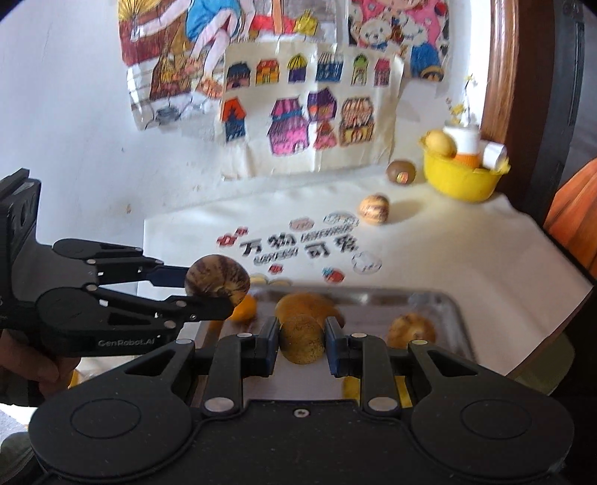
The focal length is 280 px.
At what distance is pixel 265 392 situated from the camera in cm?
25.2

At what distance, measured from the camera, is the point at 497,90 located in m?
0.425

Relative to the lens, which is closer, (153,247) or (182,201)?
(153,247)

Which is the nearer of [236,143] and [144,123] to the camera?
[144,123]

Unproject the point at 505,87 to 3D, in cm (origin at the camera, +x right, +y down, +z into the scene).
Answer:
(44.8, -37.2, 40.1)

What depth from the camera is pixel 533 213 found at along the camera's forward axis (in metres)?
0.620

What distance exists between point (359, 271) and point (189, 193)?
35.4 cm

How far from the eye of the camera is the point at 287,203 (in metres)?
0.516

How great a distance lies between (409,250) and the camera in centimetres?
41.0

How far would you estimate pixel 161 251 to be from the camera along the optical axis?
41.9 cm

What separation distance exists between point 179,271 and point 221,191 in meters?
0.338

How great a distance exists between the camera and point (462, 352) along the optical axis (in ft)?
0.841

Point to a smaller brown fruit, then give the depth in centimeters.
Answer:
[301, 340], 12.6 centimeters

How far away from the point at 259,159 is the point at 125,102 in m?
0.277

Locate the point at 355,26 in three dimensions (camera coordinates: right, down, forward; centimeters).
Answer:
(10.0, -42.9, 37.8)

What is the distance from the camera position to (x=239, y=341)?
0.298ft

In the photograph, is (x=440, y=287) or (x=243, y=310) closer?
(x=243, y=310)

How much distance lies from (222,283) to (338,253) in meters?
0.236
